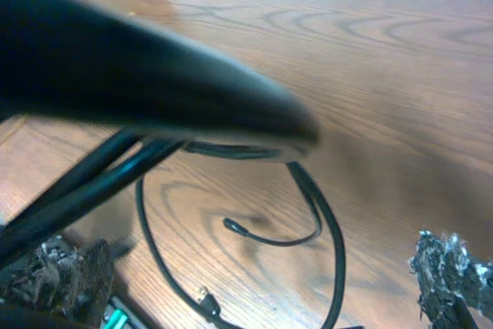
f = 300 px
What's the hand-relative offset to the black plug at column 205, row 300, in mm? Return JSON. Positive means right and up and forward.

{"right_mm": -76, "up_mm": -273, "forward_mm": 223}

